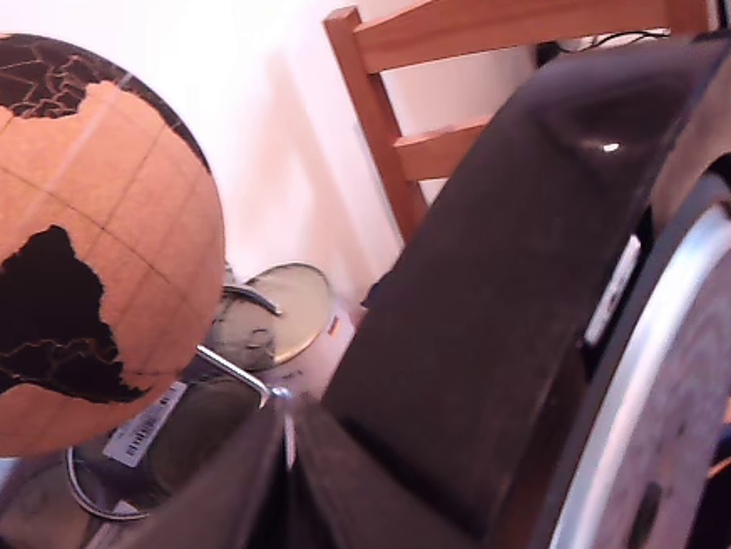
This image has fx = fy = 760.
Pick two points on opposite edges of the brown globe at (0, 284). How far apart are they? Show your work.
True span ≈ 22.8 cm
Edge pixels: (0, 34), (0, 454)
Span in pixels = 454 - 34 = 420 px
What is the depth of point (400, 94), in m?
1.02
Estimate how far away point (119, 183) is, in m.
0.39
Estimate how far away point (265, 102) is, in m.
0.83
